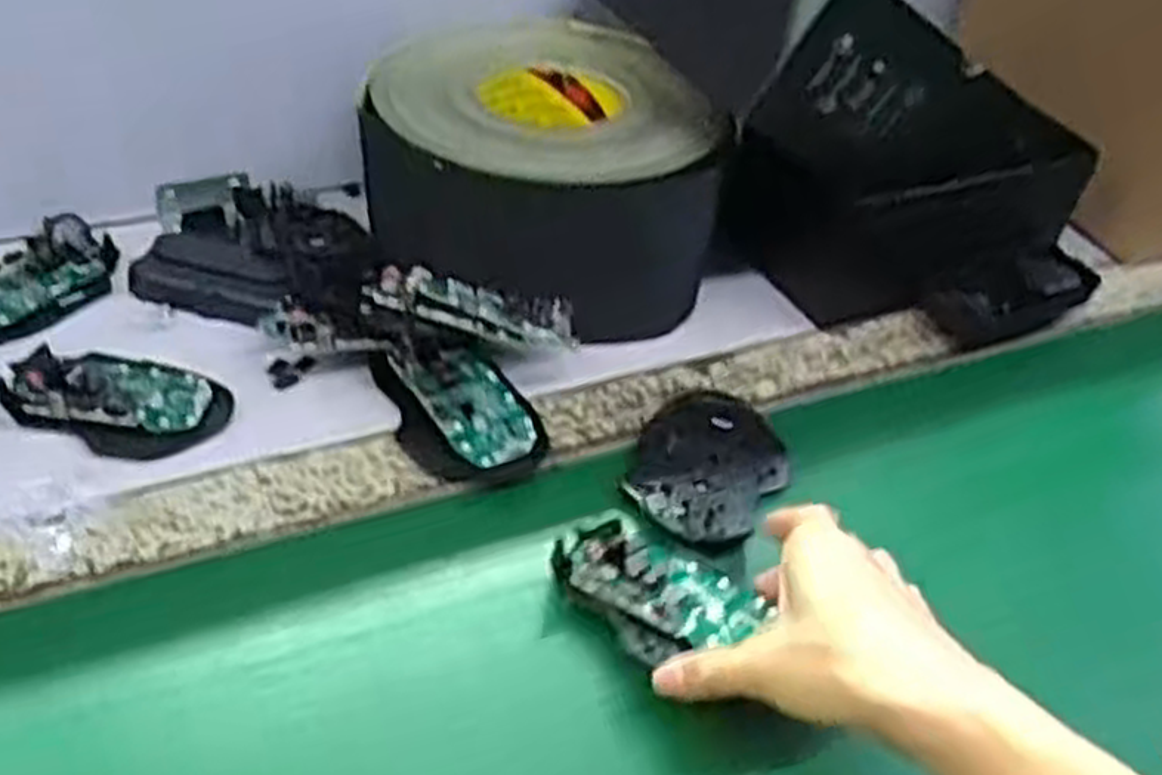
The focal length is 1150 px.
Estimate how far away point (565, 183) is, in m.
0.644
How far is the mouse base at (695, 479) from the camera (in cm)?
61.0
